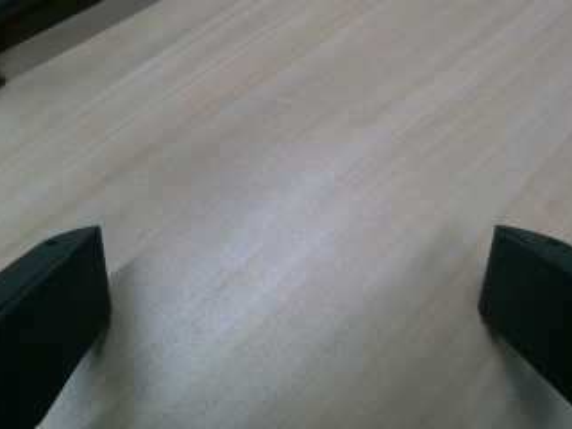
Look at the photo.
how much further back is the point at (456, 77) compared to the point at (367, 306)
0.040 m
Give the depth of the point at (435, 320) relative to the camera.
0.094 m
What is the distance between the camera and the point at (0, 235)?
0.099 m
